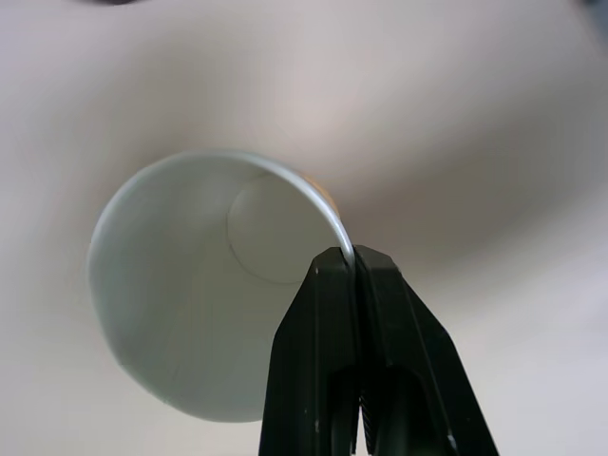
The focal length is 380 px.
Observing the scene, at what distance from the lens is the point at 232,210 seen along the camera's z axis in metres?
0.163

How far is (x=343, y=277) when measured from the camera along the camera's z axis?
7.6 cm

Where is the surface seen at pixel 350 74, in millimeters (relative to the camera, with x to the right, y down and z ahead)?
(21, -72, 173)

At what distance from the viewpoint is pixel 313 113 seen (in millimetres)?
179

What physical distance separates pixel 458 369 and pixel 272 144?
14.4 centimetres

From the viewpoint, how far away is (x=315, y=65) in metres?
0.173

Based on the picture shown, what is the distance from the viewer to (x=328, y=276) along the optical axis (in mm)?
76

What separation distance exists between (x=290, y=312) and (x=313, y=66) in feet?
0.454

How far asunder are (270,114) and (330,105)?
29 millimetres

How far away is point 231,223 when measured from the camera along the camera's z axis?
16.4cm

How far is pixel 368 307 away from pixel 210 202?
9.3cm

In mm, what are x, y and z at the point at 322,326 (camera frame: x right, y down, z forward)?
(3, 17, 65)

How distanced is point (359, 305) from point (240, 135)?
0.434ft

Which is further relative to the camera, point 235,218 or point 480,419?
point 235,218

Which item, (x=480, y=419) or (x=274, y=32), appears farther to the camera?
(x=274, y=32)

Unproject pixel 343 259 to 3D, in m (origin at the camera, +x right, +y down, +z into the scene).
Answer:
(0.009, 0.007, 0.083)

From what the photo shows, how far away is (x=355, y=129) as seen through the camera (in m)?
0.179

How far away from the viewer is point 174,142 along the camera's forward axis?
0.186 m

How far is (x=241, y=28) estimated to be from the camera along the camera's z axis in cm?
17.2

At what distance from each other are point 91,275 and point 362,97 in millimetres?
137
